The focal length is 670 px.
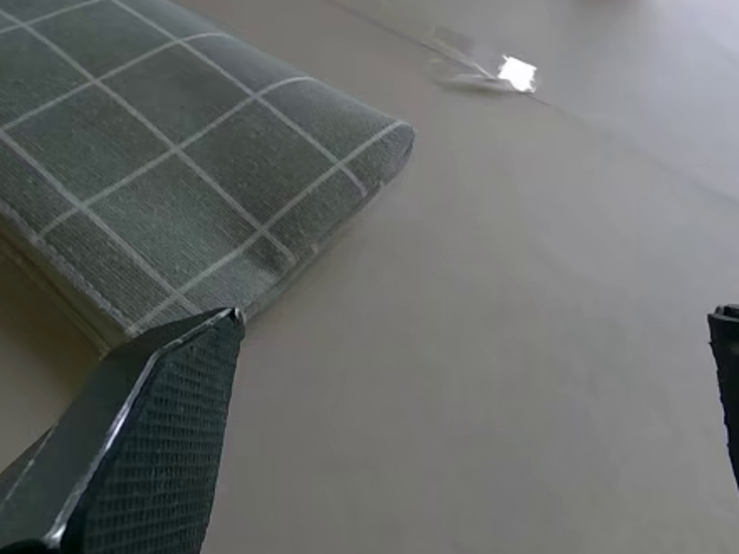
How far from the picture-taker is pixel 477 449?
0.19 m

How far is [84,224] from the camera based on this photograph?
0.21m

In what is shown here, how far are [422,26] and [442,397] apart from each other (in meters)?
0.25

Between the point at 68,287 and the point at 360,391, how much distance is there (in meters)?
0.09

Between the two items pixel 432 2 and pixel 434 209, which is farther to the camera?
pixel 432 2

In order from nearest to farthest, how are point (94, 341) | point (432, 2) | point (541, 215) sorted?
1. point (94, 341)
2. point (541, 215)
3. point (432, 2)

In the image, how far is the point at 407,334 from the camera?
210 millimetres

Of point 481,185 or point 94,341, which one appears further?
point 481,185

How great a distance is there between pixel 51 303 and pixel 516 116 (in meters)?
0.23

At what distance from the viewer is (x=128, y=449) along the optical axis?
0.225 feet

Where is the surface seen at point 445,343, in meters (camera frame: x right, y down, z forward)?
(0.025, 0.021, 0.211)

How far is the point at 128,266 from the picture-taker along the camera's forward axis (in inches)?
7.91

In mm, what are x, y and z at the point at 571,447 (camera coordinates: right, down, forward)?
(60, 50, 192)

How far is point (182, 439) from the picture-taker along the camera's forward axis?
0.08 metres

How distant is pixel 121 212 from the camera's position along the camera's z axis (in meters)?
0.21

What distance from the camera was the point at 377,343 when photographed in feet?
0.68

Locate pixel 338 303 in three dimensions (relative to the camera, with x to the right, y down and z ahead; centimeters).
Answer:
(-1.0, 0.8, 21.6)

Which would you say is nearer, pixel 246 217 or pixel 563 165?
pixel 246 217

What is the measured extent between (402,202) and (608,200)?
0.10 metres

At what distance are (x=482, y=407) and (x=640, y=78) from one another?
0.28 m

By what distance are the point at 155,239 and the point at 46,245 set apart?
0.100 feet

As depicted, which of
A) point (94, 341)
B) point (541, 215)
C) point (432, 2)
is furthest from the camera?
point (432, 2)

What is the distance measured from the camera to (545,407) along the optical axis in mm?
201
